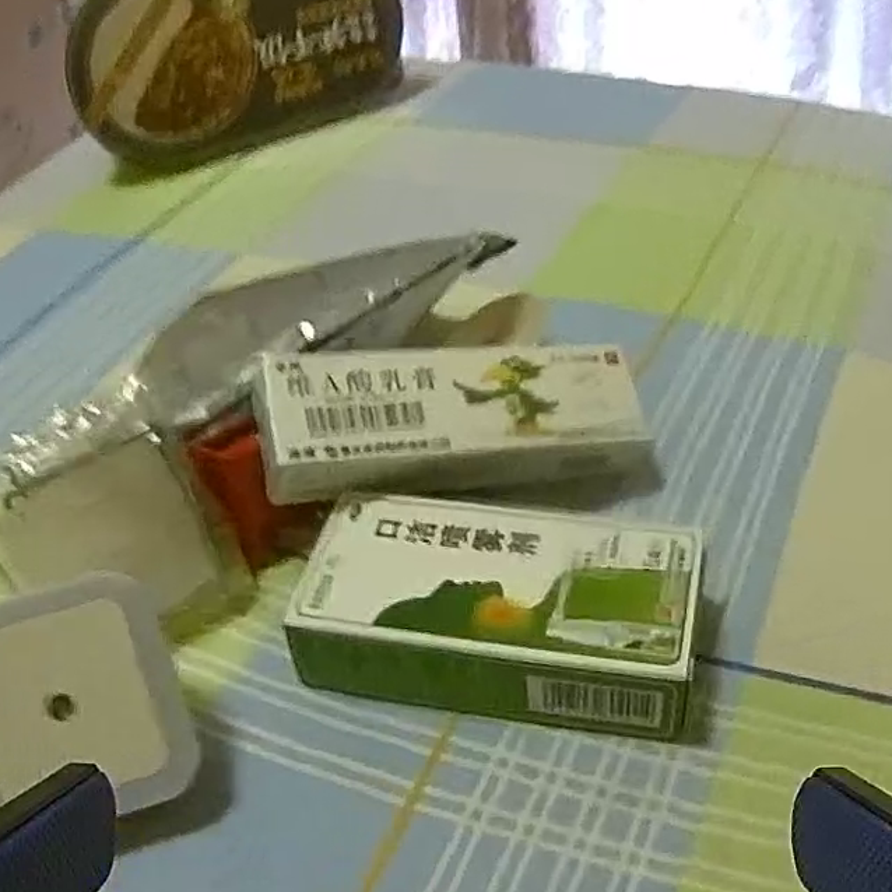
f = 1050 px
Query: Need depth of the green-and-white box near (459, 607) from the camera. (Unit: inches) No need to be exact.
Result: It's about 11 in away.
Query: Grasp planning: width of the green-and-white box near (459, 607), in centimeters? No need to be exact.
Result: About 6 cm, judging by the image.
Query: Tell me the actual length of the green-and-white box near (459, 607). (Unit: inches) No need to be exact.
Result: My estimate is 4 in.
